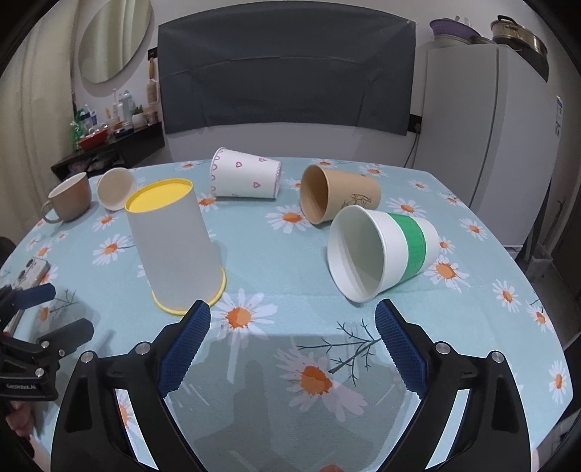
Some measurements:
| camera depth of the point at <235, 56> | 68 centimetres |
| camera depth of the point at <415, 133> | 84 centimetres |
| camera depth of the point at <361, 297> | 17 centimetres |
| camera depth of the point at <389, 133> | 86 centimetres |
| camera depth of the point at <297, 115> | 85 centimetres |
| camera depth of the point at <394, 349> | 8 centimetres |
